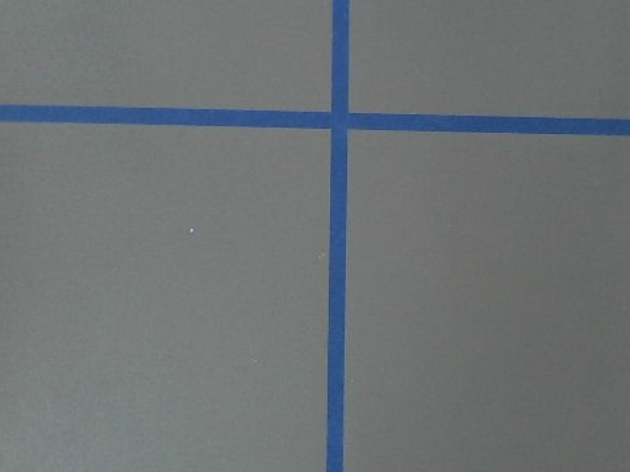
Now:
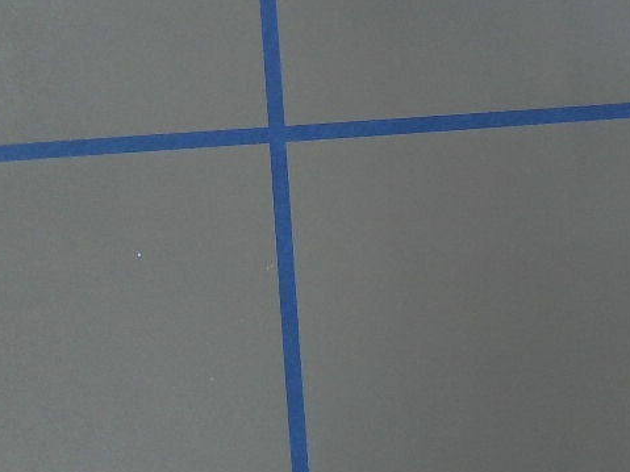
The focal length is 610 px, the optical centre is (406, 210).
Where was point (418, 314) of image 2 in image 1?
[466, 317]
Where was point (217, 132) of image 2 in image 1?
[279, 112]
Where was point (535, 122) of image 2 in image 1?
[607, 132]
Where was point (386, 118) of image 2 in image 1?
[452, 114]
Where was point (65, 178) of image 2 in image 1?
[121, 146]
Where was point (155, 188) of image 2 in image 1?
[212, 165]
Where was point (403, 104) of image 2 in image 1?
[471, 100]
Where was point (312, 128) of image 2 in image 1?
[376, 117]
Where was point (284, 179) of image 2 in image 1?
[343, 167]
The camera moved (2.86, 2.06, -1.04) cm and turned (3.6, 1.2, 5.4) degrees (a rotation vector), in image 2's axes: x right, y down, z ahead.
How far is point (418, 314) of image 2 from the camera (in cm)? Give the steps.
Same point in image 1: (466, 317)
Lens distortion: small
Without the rotation = (466, 317) rotated by (-3.6, -1.2, -5.4) degrees = (466, 351)
Disparity in x = 466 - 418 = 48 px
Pixels from centre = 466 - 406 = 60 px
Depth = (focal length * move right - pixels from centre * move ahead) / disparity = (610 * 2.86 - 60 * (-1.04)) / 48 = (1744.6 - (-62.4)) / 48 = 1807 / 48 = 37.6 cm
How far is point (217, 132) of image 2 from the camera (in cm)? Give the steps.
Same point in image 1: (279, 112)
Lens distortion: small
Without the rotation = (279, 112) rotated by (-3.6, -1.2, -5.4) degrees = (260, 163)
Disparity in x = 260 - 217 = 43 px
Pixels from centre = 260 - 406 = -146 px
Depth = (focal length * move right - pixels from centre * move ahead) / disparity = (610 * 2.86 - (-146) * (-1.04)) / 43 = (1744.6 - 151.84) / 43 = 1592.76 / 43 = 37.0 cm
